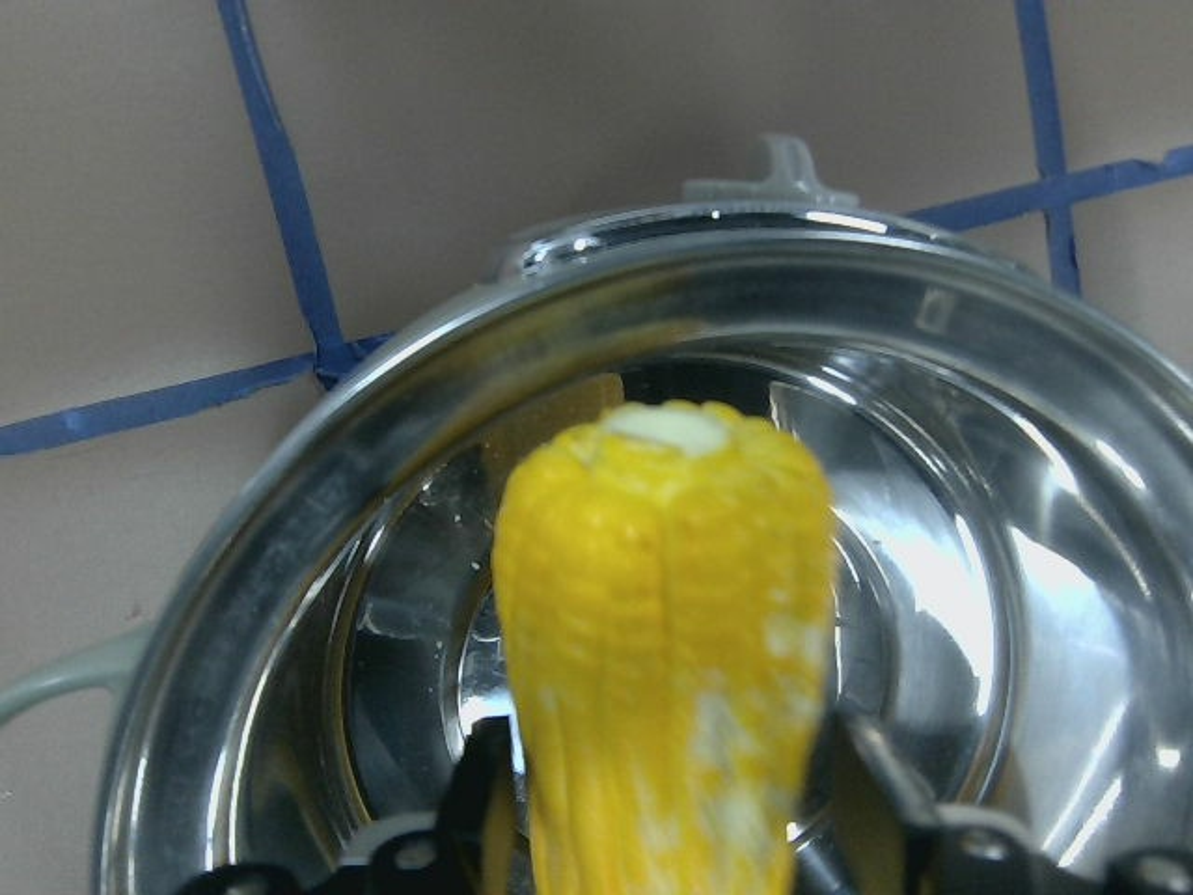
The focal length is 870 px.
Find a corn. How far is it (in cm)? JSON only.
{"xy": [664, 532], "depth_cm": 14.1}
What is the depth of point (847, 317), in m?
0.16
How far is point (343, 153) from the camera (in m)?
0.26
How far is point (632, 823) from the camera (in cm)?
15.2
